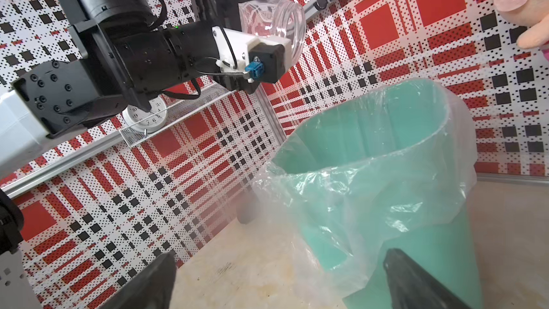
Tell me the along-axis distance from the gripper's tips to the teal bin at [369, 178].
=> 8.8 centimeters
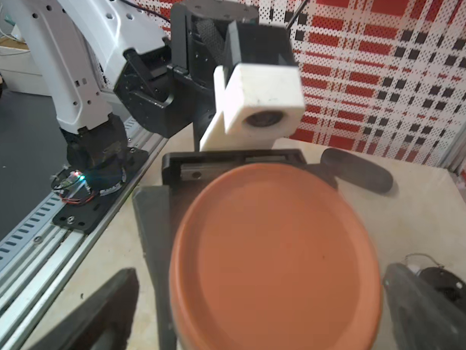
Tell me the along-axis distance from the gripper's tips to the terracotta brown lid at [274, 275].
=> 0.6 centimeters
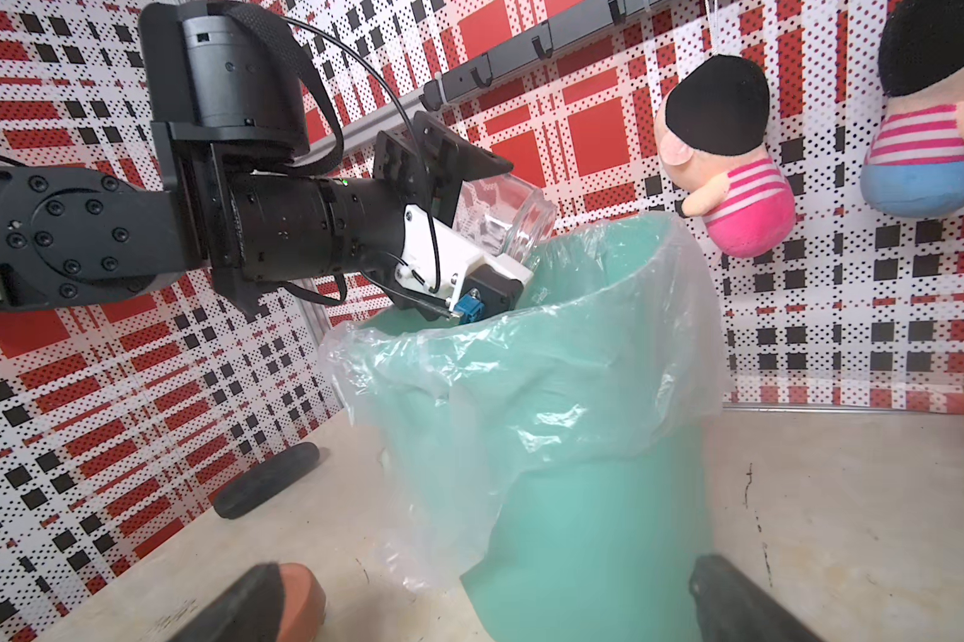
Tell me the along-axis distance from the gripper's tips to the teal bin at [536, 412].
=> 11.1 centimeters
